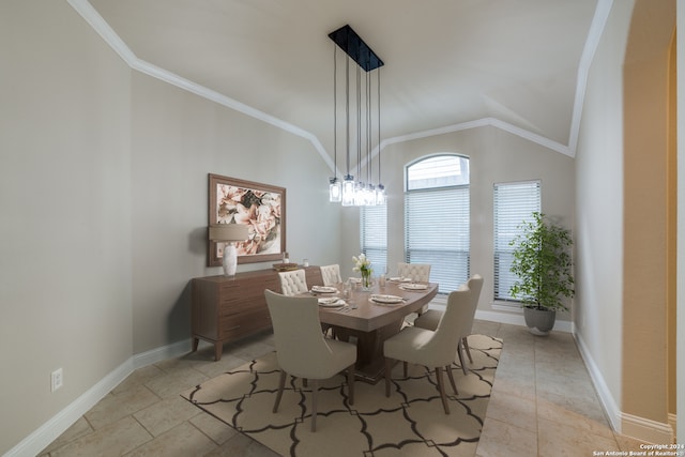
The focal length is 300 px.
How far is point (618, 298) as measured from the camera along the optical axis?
6.96 ft

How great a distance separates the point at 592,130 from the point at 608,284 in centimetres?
154

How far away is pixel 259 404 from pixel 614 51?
3.77 m

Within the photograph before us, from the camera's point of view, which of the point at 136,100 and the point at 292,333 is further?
the point at 136,100

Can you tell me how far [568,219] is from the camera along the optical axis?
4.11 m

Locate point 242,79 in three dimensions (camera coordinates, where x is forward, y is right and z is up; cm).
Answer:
(348, -118, 175)

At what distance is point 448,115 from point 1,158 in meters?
4.77

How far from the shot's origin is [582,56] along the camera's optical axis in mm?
2793

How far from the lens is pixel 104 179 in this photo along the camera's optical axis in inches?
102

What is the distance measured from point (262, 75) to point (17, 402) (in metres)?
3.40

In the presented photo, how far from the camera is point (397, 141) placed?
18.2 ft

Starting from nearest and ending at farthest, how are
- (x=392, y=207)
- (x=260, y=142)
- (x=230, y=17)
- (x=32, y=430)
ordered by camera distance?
(x=32, y=430)
(x=230, y=17)
(x=260, y=142)
(x=392, y=207)

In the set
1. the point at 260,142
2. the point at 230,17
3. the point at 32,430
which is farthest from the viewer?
the point at 260,142

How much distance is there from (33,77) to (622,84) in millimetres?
3931

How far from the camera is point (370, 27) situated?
258 centimetres

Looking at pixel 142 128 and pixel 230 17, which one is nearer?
pixel 230 17

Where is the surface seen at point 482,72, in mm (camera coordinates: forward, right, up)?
(3244, 1532, 1714)

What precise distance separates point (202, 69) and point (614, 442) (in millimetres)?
4759

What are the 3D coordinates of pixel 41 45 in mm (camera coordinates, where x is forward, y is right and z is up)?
(1971, -2008, 1219)

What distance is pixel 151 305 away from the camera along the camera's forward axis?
317 cm

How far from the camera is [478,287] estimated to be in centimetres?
267

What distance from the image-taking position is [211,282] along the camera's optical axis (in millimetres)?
3270
